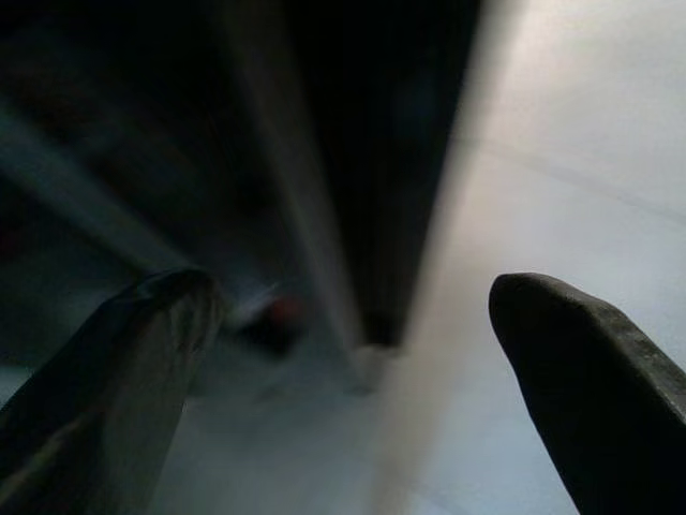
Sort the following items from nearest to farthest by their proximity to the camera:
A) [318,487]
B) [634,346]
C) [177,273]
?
[634,346] < [177,273] < [318,487]

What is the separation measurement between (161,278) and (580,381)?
0.08 m

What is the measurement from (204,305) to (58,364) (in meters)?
0.03

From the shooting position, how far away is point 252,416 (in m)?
0.83

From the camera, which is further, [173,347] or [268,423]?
[268,423]

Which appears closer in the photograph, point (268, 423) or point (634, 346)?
point (634, 346)

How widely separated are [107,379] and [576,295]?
7.7 centimetres

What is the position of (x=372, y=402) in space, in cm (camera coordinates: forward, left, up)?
(78.5, -5.3, -27.2)

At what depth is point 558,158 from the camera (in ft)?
2.71

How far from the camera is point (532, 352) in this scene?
88mm

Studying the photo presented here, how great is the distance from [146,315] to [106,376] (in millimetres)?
13

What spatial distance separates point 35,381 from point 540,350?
0.280 ft

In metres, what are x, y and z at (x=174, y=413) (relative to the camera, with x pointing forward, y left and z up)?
(0.081, 0.031, -0.030)

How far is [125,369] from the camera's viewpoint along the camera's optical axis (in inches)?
2.47

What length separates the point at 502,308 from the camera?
0.10 metres

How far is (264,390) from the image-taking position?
0.83 meters

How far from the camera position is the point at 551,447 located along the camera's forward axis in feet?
0.27

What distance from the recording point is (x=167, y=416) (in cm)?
7.8

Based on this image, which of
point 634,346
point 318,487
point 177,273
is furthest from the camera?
point 318,487

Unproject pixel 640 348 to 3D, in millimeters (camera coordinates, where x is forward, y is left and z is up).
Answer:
(65, -45, -14)

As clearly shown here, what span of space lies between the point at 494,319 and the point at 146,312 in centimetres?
7.8

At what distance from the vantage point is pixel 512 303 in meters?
0.10
